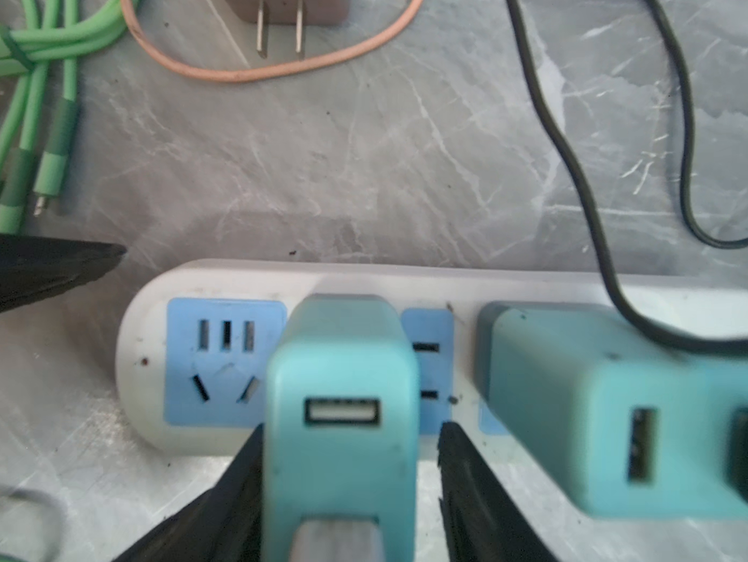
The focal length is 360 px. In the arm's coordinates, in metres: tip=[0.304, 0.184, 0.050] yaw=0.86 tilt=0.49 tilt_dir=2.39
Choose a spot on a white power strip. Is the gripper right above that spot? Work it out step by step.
White power strip: pixel (715, 313)
Going straight down, the gripper lands at: (360, 443)
Gap right in the image ≈ 0.105 m
Gap up in the image ≈ 0.031 m
Image right, in the arm's axes = (cos(yaw), sin(yaw)) = (cos(0.86), sin(0.86)) = (0.652, 0.758)
Image up, in the arm's axes = (-sin(yaw), cos(yaw)) = (-0.758, 0.652)
Move = gap right * image right + gap up * image up = 0.105 * (0.652, 0.758) + 0.031 * (-0.758, 0.652) = (0.045, 0.100) m
Goal = tip + move = (0.304, 0.184) + (0.045, 0.100) = (0.349, 0.284) m
Distance to move = sqrt(0.045^2 + 0.100^2) = 0.110 m
Lined up (within 0.02 m)? 0.110 >= 0.02, so no
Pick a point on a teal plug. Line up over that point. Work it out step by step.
Teal plug: pixel (343, 375)
Going straight down, the gripper lands at: (360, 443)
Gap right in the image ≈ -0.004 m
Gap up in the image ≈ 0.028 m
Image right, in the arm's axes = (cos(yaw), sin(yaw)) = (cos(0.86), sin(0.86)) = (0.652, 0.758)
Image up, in the arm's axes = (-sin(yaw), cos(yaw)) = (-0.758, 0.652)
Move = gap right * image right + gap up * image up = -0.004 * (0.652, 0.758) + 0.028 * (-0.758, 0.652) = (-0.024, 0.015) m
Goal = tip + move = (0.304, 0.184) + (-0.024, 0.015) = (0.280, 0.199) m
Distance to move = sqrt((-0.024)^2 + 0.015^2) = 0.028 m
Lined up to begin with (within 0.02 m)? 0.028 >= 0.02, so no
